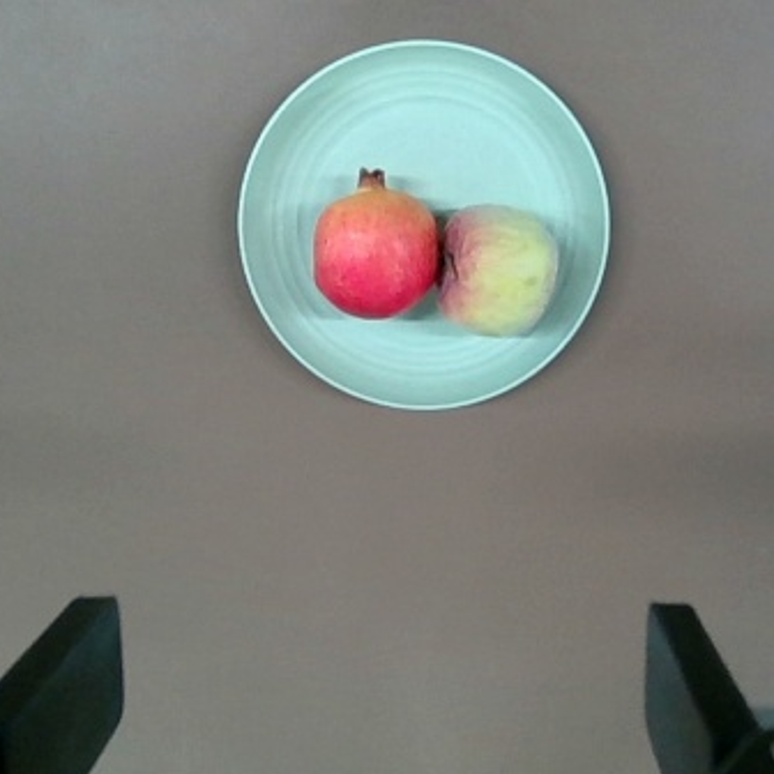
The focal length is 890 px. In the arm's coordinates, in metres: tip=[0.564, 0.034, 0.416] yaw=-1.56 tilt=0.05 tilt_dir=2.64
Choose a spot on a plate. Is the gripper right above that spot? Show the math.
Plate: pixel (399, 107)
Spot straight below the gripper: (441, 300)
Error right in the image ~ -0.025 m
Error up in the image ~ 0.114 m
Image right, in the arm's axes = (cos(yaw), sin(yaw)) = (cos(-1.56), sin(-1.56)) = (0.011, -1.000)
Image up, in the arm's axes = (-sin(yaw), cos(yaw)) = (1.000, 0.011)
Move = error right * image right + error up * image up = -0.025 * (0.011, -1.000) + 0.114 * (1.000, 0.011) = (0.114, 0.026) m
New position = tip + move = (0.564, 0.034) + (0.114, 0.026) = (0.678, 0.060) m
Distance to move = sqrt(0.114**2 + 0.026**2) = 0.117 m
Lined up (within 0.02 m)? 0.117 >= 0.02, so no
